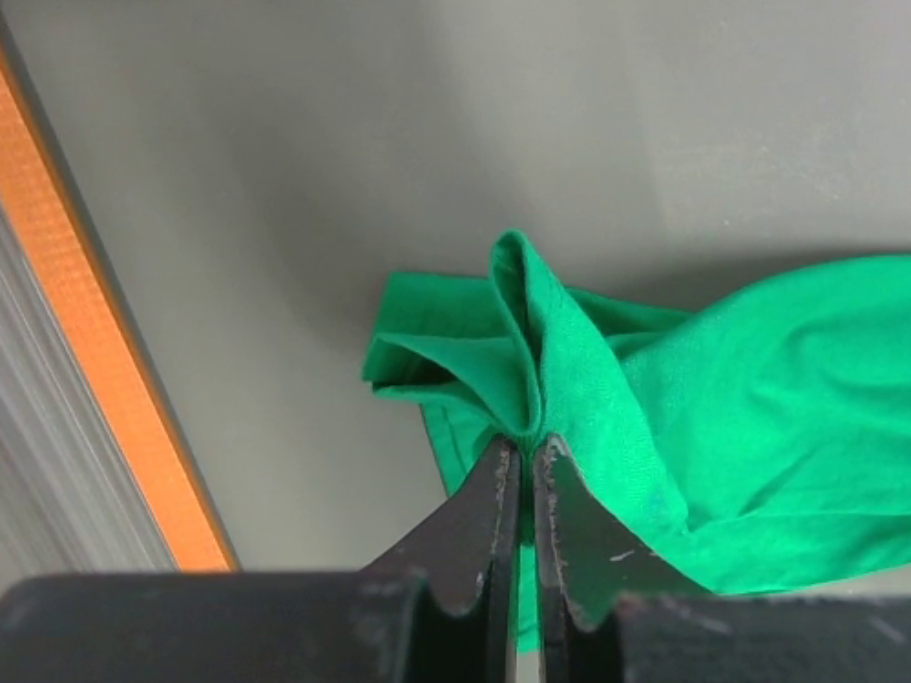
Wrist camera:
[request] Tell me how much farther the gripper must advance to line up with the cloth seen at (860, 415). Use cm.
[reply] Estimated 12.3 centimeters.
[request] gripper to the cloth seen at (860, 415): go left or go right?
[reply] Right for the cloth seen at (860, 415).
